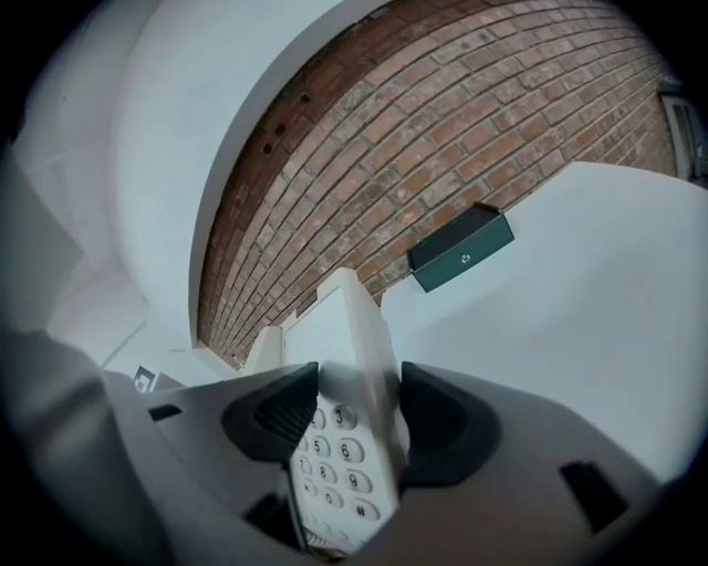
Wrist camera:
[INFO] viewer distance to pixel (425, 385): 0.068 meters
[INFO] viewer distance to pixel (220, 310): 1.011 meters
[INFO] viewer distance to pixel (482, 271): 0.315 meters
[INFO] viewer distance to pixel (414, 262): 0.419 meters
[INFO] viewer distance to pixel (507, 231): 0.281 meters
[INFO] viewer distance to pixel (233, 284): 0.814 meters
